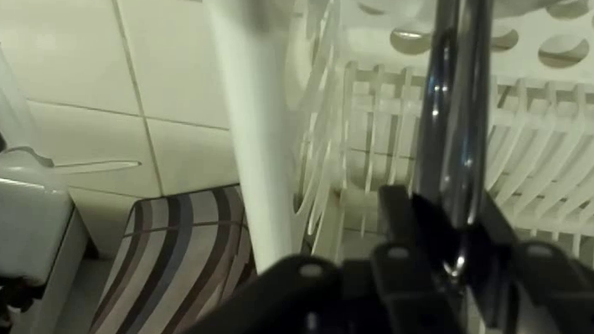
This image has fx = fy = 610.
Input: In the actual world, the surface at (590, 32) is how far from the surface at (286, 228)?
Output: ~17.8 cm
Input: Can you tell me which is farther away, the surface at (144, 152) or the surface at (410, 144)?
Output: My answer is the surface at (144, 152).
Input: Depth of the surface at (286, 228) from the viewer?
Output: Roughly 29.6 cm from the viewpoint.
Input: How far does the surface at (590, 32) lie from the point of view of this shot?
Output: About 29.6 cm.
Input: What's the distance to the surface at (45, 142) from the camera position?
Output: I'd say 47.9 cm.
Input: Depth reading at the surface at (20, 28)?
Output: The depth is 37.5 cm.
